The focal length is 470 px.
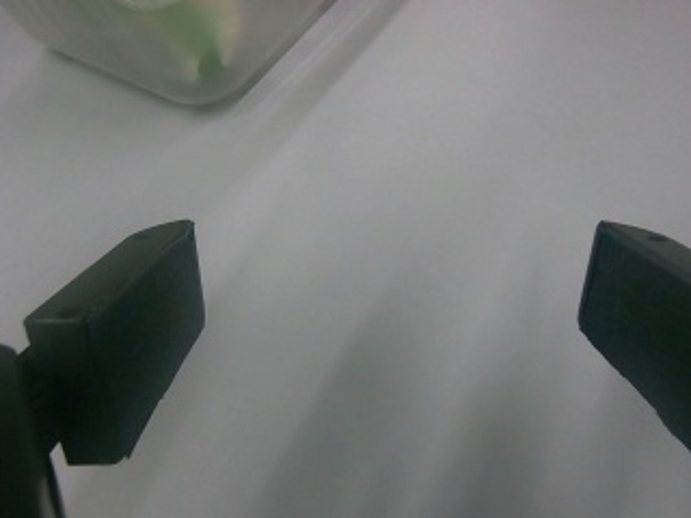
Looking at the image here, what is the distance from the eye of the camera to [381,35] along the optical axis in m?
0.20

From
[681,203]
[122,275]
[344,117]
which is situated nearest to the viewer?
[122,275]

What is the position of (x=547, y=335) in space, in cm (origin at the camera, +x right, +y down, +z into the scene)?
(5.6, 2.1, 12.9)

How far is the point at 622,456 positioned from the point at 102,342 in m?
0.12

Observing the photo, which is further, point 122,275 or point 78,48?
point 78,48

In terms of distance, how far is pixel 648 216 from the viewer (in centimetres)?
14.2

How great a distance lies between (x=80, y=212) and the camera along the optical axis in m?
0.18

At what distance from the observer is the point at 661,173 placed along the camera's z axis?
0.15 meters

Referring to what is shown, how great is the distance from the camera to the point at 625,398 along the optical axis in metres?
0.12

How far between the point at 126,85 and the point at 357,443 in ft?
0.61

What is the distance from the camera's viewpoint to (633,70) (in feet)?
0.57

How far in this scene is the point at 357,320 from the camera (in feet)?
0.46

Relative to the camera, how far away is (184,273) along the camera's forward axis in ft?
0.32

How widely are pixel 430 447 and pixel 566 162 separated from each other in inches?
4.10

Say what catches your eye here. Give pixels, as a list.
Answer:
- clear tray [171,55]

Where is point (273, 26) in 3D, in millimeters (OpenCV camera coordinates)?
(-29, -94, 189)

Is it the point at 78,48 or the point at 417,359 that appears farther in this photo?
the point at 78,48

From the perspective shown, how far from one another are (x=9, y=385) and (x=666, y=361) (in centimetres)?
9.2
